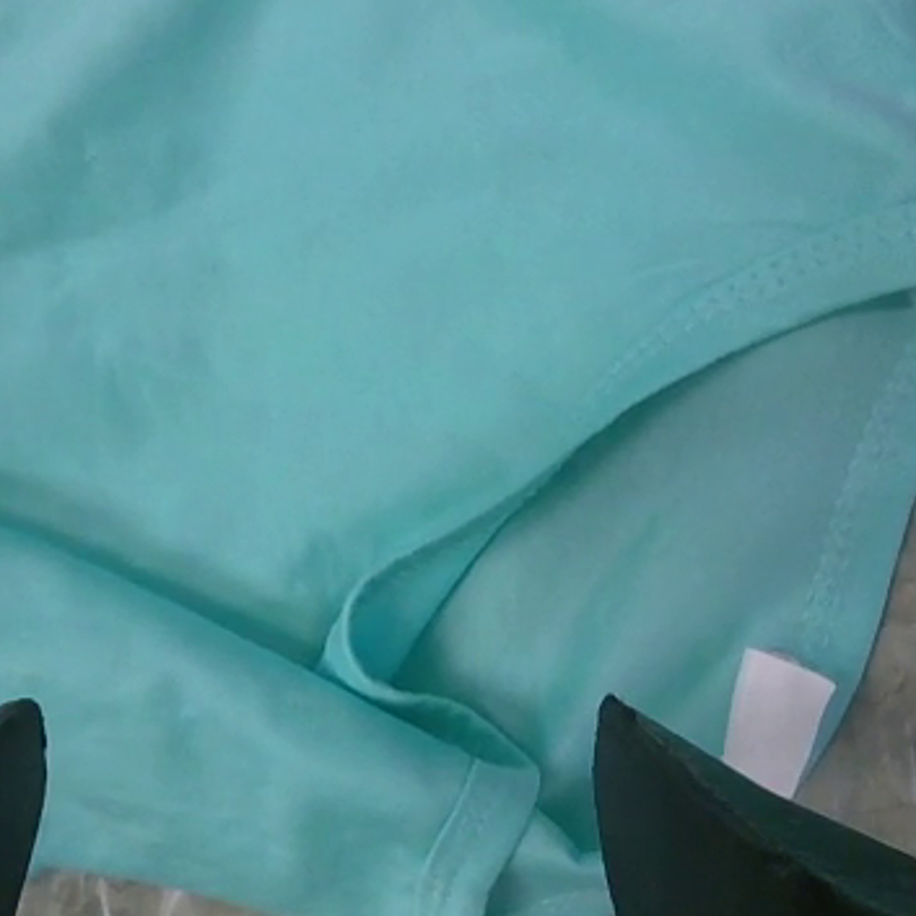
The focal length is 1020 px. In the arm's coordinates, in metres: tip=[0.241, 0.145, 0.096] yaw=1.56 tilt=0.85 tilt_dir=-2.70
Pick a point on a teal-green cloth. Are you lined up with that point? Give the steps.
Teal-green cloth: at (304, 387)
Spot straight below the gripper: (507, 641)
Gap right in the image ≈ -0.050 m
Gap up in the image ≈ 0.057 m
Image right, in the arm's axes = (cos(yaw), sin(yaw)) = (cos(1.56), sin(1.56)) = (0.011, 1.000)
Image up, in the arm's axes = (-sin(yaw), cos(yaw)) = (-1.000, 0.011)
Move = gap right × image right + gap up × image up = -0.050 × (0.011, 1.000) + 0.057 × (-1.000, 0.011) = (-0.058, -0.049) m
Goal = tip + move = (0.241, 0.145) + (-0.058, -0.049) = (0.183, 0.096) m
Length of the move = √((-0.058)² + (-0.049)²) = 0.076 m
Lined up (within 0.02 m)? 0.076 ≥ 0.02, so no
